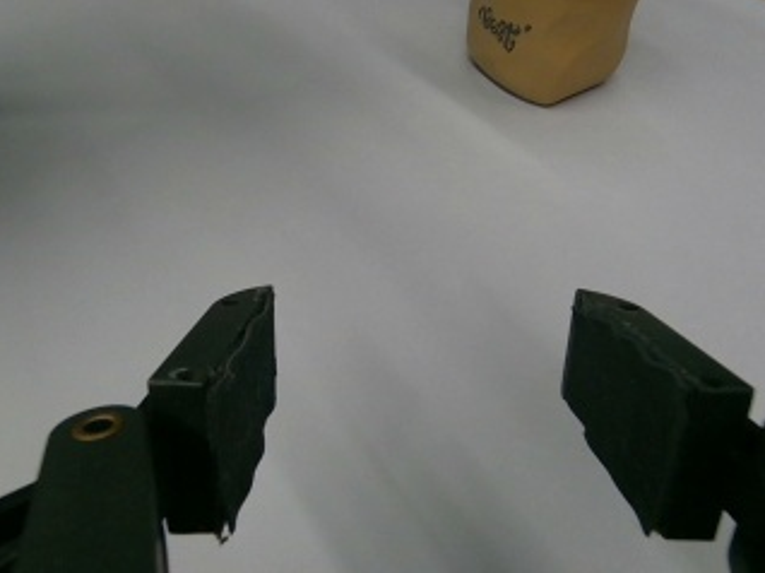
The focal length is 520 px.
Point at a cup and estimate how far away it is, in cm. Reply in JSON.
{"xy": [549, 37], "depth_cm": 24.4}
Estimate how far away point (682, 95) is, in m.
0.273
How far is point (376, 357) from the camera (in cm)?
19.2
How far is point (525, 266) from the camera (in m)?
0.212
